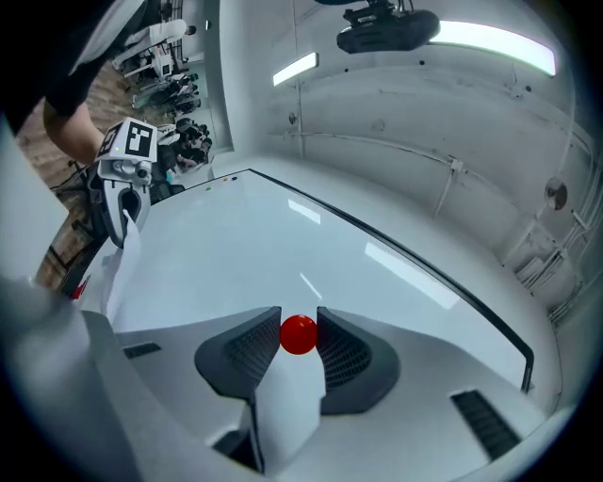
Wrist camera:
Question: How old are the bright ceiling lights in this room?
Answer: The age of the ceiling lights cannot be determined from the photo.

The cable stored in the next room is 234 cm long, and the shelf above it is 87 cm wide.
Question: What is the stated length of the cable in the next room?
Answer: The cable is stated to be 234 cm long.

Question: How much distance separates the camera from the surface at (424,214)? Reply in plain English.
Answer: It's 110.0 cm away.

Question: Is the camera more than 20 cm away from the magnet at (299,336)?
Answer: no

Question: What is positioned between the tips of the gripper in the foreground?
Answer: A small, round red object.

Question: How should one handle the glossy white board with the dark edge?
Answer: Gently, avoiding scratches to its surface.

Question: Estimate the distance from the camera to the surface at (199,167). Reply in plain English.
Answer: Roughly 291.6 cm.

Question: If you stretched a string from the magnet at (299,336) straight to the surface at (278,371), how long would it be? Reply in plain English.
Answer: It's about 4.1 cm.

